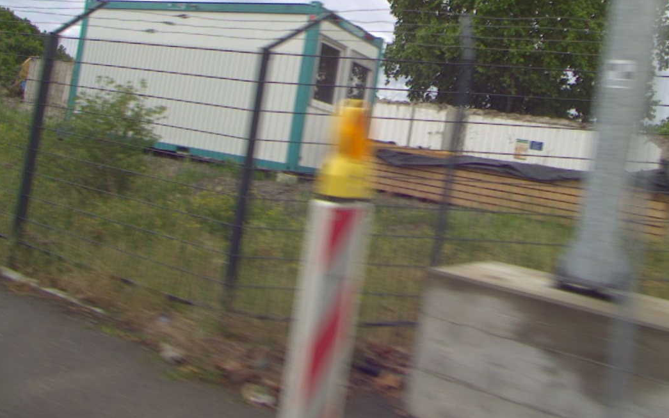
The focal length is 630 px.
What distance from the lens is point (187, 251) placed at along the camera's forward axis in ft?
23.9

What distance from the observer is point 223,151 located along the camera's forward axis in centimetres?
1142

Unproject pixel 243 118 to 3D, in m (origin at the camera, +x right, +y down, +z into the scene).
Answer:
(-1.61, -1.55, 11.23)

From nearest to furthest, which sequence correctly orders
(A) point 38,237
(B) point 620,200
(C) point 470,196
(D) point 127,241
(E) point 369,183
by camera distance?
(E) point 369,183 → (B) point 620,200 → (A) point 38,237 → (D) point 127,241 → (C) point 470,196

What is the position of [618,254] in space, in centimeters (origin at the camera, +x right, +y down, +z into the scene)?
(150, 23, 329)

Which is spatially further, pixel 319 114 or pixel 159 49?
pixel 159 49

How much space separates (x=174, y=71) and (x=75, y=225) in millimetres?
5851

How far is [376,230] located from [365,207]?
11 cm

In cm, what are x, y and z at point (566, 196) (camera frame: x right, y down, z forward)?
(330, -18, 883)

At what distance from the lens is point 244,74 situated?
11259mm

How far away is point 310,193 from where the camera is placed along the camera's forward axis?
9.96 metres

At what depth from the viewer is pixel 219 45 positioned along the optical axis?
11.6m

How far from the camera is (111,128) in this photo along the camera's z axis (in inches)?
310

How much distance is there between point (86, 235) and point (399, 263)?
3.30 metres

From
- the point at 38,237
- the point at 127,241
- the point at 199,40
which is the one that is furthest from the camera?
the point at 199,40

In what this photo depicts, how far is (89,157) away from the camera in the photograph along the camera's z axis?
776 centimetres

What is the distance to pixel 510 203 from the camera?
948 centimetres

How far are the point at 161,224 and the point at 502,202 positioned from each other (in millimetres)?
4918

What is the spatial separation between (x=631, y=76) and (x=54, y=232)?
5783 mm

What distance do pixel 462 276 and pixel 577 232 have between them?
2.64 m

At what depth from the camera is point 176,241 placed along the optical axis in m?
7.58

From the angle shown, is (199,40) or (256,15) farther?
(199,40)

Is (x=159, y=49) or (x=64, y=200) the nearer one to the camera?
(x=64, y=200)
